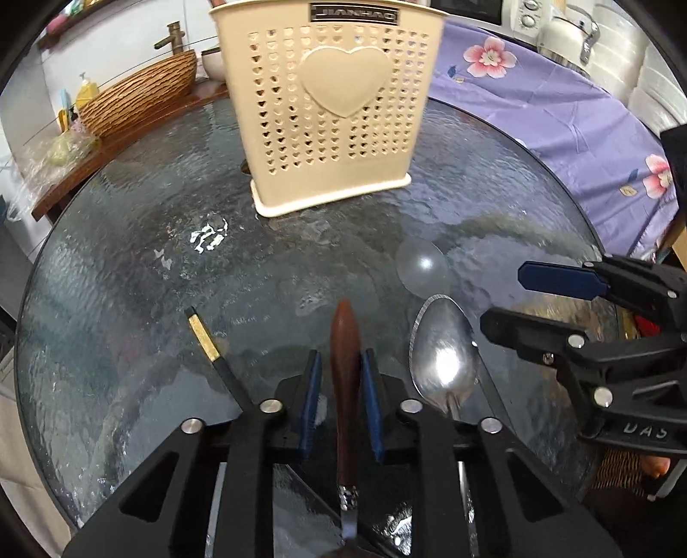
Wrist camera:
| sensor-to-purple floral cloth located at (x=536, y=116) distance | 396 mm |
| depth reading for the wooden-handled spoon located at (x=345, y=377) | 117 mm |
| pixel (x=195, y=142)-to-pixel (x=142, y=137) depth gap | 58 mm |
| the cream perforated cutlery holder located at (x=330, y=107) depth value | 133 mm |
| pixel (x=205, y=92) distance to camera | 486 mm |
